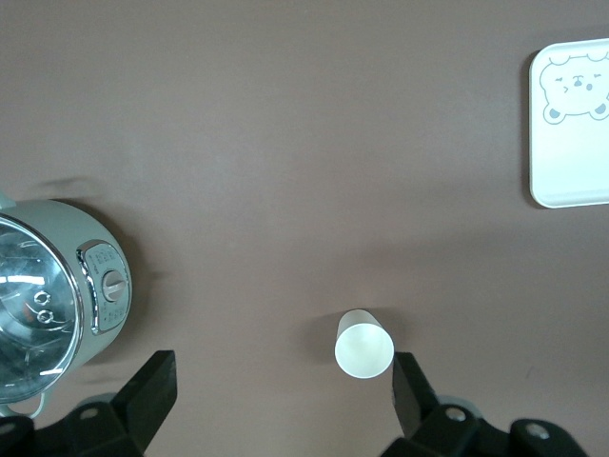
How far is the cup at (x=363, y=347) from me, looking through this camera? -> 481 mm
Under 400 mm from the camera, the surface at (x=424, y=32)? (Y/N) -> N
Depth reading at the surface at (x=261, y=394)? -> 587 mm
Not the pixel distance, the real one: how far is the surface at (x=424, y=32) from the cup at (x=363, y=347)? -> 435 mm
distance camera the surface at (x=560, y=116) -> 511 mm
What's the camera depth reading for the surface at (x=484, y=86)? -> 511 mm
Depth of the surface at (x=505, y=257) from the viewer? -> 544 mm
